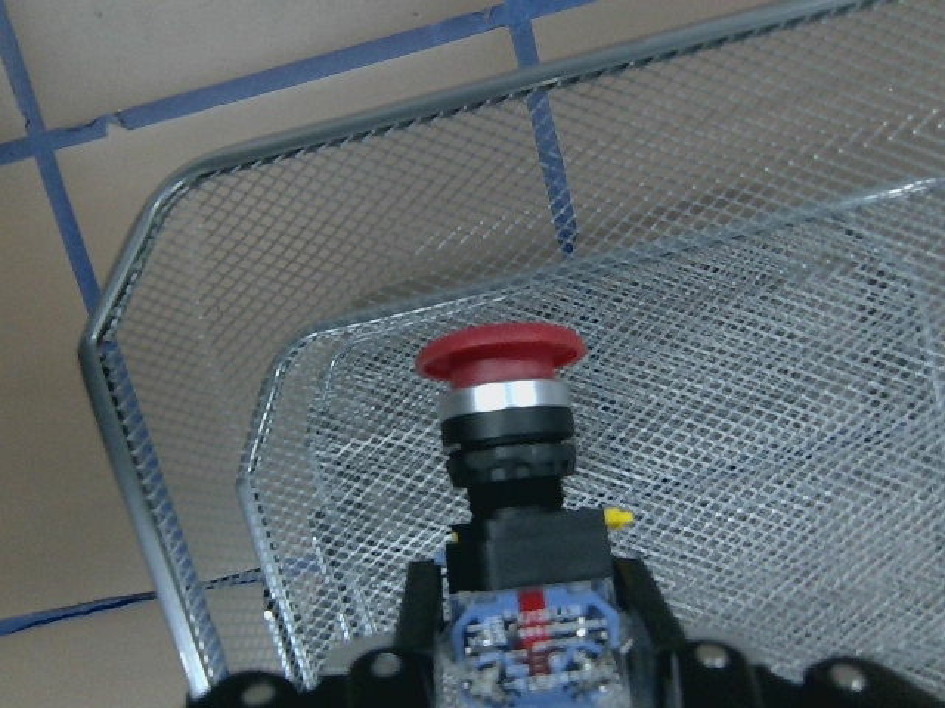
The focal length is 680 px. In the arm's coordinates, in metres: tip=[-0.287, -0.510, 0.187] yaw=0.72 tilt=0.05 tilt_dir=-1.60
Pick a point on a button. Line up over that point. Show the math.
Button: pixel (499, 357)
Where the gripper would land: (527, 605)
Offset right in the picture ~ -0.006 m
Offset up in the picture ~ 0.058 m
Picture right, in the arm's axes = (cos(yaw), sin(yaw)) = (cos(0.72), sin(0.72)) = (0.752, 0.659)
Picture up, in the arm's axes = (-sin(yaw), cos(yaw)) = (-0.659, 0.752)
Move = offset right * picture right + offset up * picture up = -0.006 * (0.752, 0.659) + 0.058 * (-0.659, 0.752) = (-0.043, 0.040) m
Target = tip + move = (-0.287, -0.510) + (-0.043, 0.040) = (-0.330, -0.470) m
Length of the move = sqrt((-0.043)**2 + 0.040**2) = 0.059 m
Lined up to begin with (within 0.02 m)? 0.059 >= 0.02, so no
